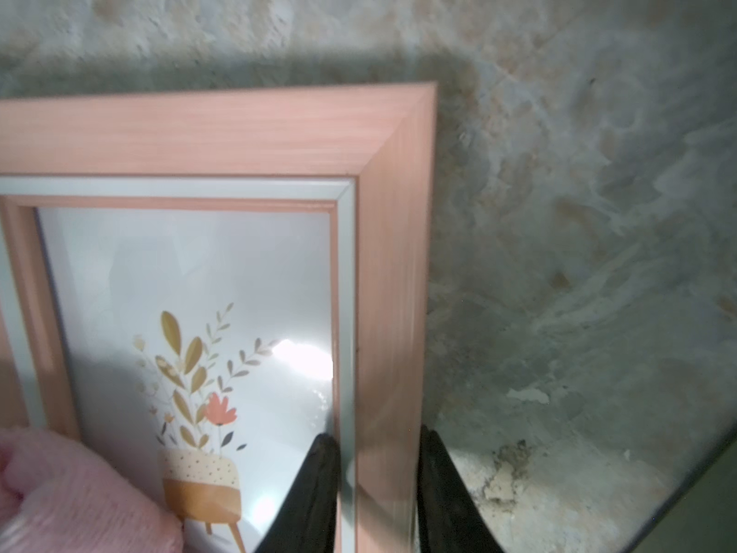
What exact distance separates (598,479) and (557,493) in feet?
0.04

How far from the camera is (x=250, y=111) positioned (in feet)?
0.23

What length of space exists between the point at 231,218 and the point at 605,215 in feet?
0.32

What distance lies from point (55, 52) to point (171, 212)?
0.05m

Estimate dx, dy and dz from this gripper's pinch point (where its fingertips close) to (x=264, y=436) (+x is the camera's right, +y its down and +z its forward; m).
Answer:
(-0.033, -0.003, 0.002)

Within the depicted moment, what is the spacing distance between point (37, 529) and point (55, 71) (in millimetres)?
114

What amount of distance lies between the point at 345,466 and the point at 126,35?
12.3 centimetres

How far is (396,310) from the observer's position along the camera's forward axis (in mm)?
76

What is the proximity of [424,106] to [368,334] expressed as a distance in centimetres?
5.0

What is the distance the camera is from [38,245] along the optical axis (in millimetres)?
95

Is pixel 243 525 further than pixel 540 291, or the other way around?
pixel 243 525

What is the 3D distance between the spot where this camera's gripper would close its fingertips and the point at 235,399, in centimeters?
4.4

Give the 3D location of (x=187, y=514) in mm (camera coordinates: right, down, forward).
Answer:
(-64, 79, 110)

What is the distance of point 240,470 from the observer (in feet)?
0.33

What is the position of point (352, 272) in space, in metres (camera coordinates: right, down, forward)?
(-0.004, -0.001, 0.075)

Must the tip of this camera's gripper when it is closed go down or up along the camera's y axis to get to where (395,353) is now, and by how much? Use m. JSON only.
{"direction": "up", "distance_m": 0.032}

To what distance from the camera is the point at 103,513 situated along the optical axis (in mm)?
90

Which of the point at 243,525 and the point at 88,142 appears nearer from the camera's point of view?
the point at 88,142

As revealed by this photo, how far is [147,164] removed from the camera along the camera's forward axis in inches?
3.07

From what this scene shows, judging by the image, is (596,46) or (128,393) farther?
(128,393)

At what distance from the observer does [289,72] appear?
0.08m

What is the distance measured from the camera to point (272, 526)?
63mm

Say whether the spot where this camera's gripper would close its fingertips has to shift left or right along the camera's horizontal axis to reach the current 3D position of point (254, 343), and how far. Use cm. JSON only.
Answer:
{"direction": "left", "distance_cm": 3.4}

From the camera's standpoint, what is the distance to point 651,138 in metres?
0.07

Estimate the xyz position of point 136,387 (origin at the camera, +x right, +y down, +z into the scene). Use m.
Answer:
(-0.076, 0.034, 0.101)
